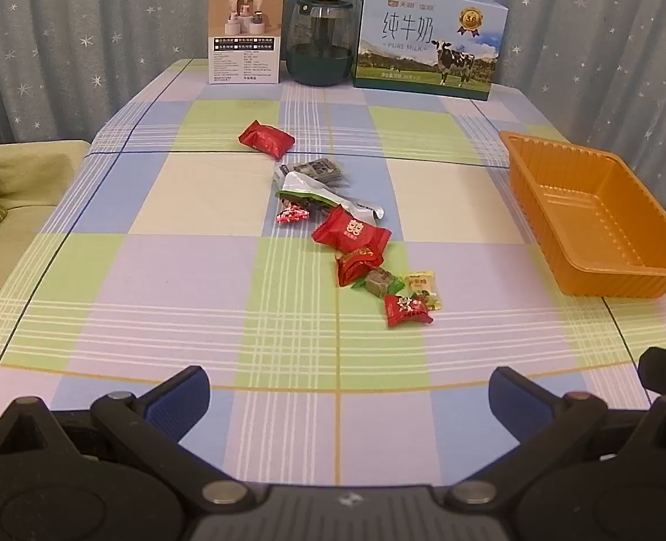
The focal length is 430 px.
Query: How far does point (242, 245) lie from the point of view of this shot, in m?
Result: about 0.420 metres
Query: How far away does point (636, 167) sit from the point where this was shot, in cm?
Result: about 109.0 centimetres
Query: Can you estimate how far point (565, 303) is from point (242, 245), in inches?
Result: about 13.2 inches
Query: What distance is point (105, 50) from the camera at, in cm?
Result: about 85.1 centimetres
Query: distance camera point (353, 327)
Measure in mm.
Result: about 357 millimetres
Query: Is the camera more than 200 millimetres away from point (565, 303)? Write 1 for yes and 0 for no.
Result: 1
